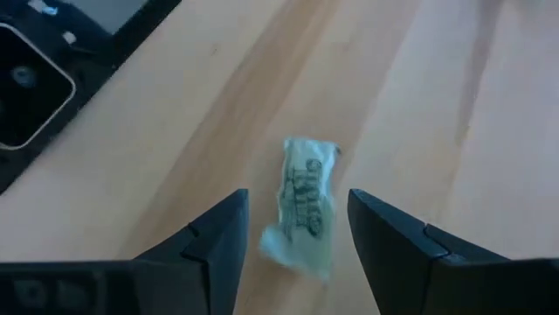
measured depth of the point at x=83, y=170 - 0.136 m.
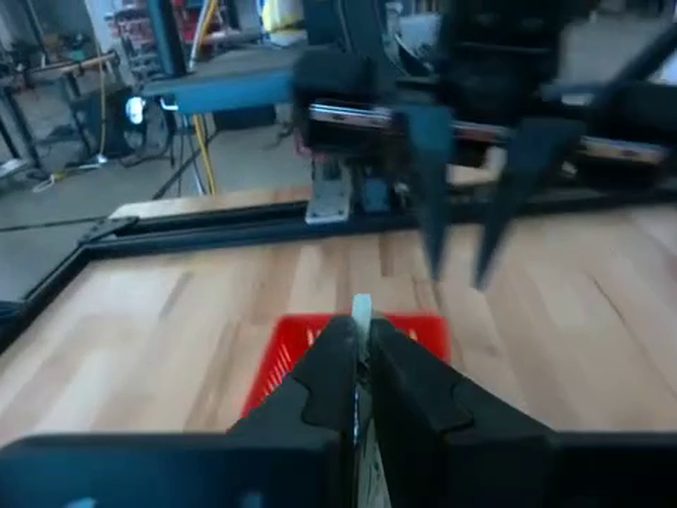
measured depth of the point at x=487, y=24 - 0.208 m.
